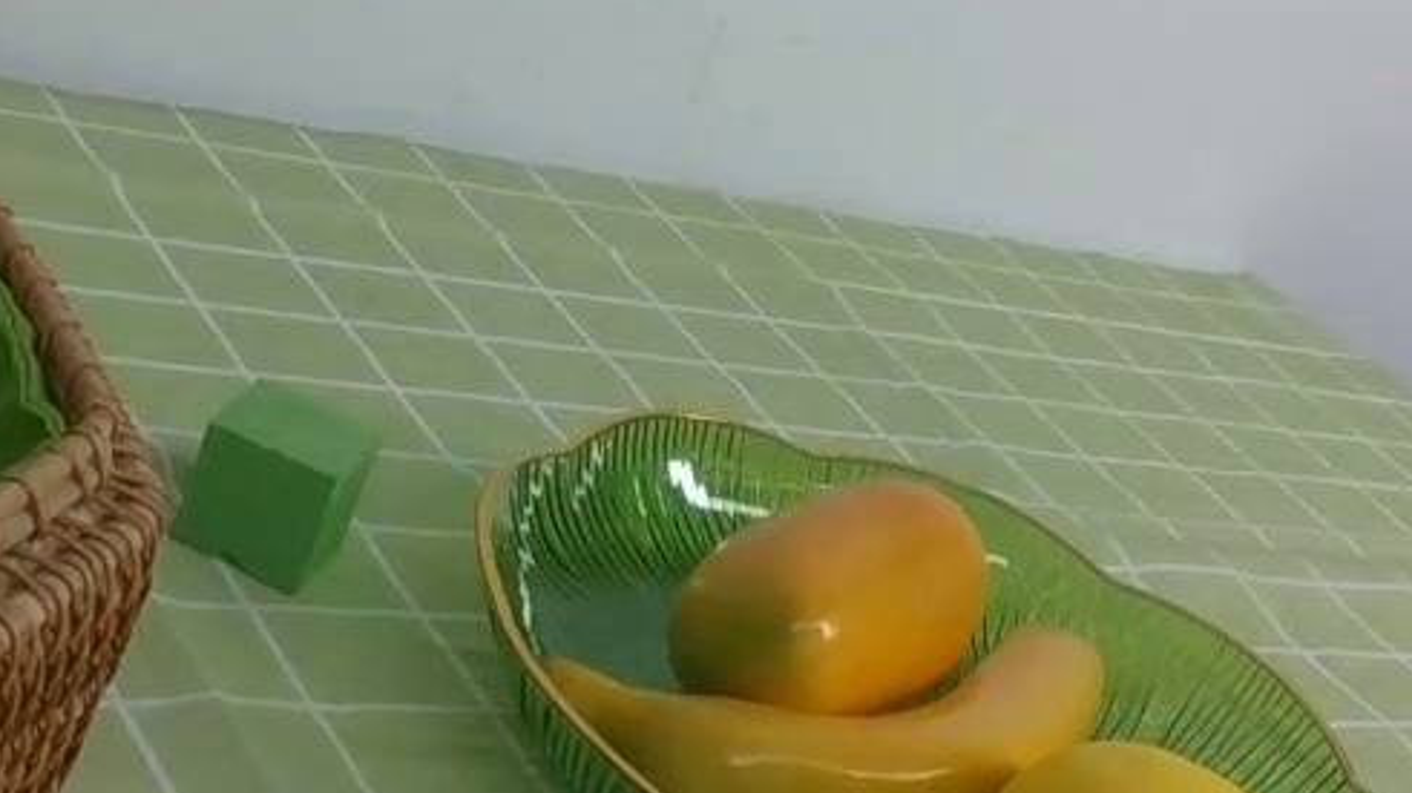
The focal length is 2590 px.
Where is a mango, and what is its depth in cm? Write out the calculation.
Position in the image: (832, 599)
Edges: (677, 596), (984, 596)
Span in pixels = 984 - 677 = 307 px
Real span: about 7.4 cm
Depth = focal length * real span / span in pixels = 2590 * 7.4 / 307 = 62.4 cm
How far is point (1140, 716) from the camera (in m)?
0.660
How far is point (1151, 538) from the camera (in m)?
0.829
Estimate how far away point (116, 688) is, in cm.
53.4
